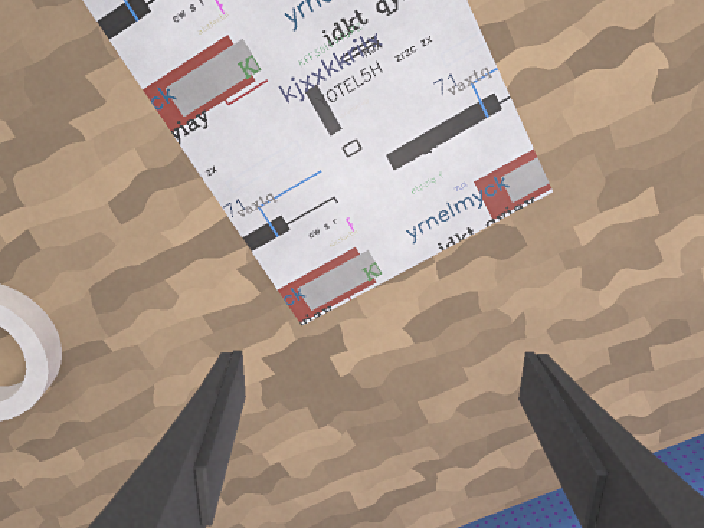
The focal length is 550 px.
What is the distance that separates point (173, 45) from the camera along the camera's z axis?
351 millimetres

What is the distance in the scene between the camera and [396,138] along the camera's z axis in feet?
1.251

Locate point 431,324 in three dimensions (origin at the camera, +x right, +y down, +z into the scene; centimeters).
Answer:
(6.1, 4.7, 43.5)

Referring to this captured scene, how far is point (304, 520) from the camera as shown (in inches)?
19.64

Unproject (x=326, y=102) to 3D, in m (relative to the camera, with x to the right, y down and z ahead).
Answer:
(-0.018, -0.108, 0.370)

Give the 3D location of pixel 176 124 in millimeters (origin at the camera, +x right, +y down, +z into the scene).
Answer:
(-119, -95, 369)

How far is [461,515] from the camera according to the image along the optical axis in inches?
19.94

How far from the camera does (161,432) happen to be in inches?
18.00

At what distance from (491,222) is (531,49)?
0.119 meters

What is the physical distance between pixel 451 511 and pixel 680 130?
1.185 feet

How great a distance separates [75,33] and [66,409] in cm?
29.0

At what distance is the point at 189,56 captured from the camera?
354 mm

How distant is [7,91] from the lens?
0.354 m

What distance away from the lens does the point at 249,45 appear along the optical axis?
354 mm

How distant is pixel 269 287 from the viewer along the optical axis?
0.416 meters
